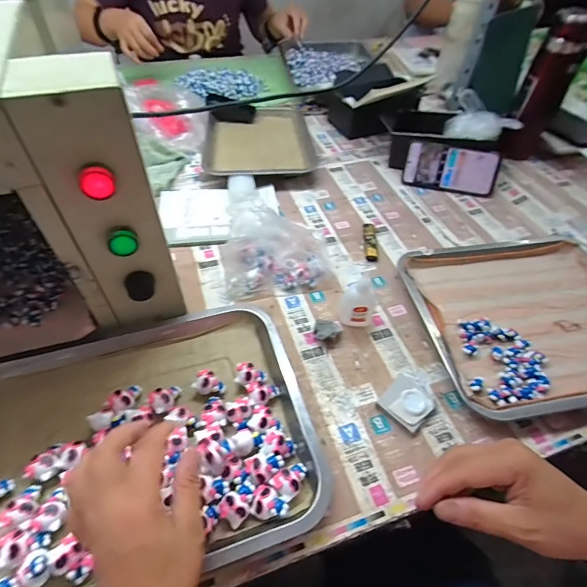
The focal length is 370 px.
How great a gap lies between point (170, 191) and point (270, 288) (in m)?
0.277

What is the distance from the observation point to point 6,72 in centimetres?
28.2

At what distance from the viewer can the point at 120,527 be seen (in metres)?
0.241

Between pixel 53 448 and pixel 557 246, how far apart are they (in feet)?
2.285

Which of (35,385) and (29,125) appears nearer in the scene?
(29,125)

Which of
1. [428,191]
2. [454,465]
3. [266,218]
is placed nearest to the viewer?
[454,465]

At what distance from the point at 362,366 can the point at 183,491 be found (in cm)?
24.5

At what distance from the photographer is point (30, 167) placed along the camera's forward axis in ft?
0.966

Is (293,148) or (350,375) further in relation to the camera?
(293,148)

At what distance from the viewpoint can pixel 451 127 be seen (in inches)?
24.56

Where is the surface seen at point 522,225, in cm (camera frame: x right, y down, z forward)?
(36.1, -10.6, 58.4)

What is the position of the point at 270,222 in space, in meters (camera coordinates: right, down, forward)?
(-0.032, -0.097, 0.507)

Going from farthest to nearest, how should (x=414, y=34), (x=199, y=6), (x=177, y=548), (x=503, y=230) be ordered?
1. (x=414, y=34)
2. (x=199, y=6)
3. (x=503, y=230)
4. (x=177, y=548)

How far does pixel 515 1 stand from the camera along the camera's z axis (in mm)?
571

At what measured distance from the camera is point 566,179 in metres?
0.611

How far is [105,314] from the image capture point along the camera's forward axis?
43.6 cm

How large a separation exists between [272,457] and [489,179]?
1.820 ft

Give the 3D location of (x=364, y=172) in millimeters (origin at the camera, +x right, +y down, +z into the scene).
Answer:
(133, -227, 695)

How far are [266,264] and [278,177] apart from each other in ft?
0.740

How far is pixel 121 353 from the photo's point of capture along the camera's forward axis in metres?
0.442

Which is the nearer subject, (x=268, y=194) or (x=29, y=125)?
(x=29, y=125)

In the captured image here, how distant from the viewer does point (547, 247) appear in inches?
22.24

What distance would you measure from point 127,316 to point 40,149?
0.214 metres
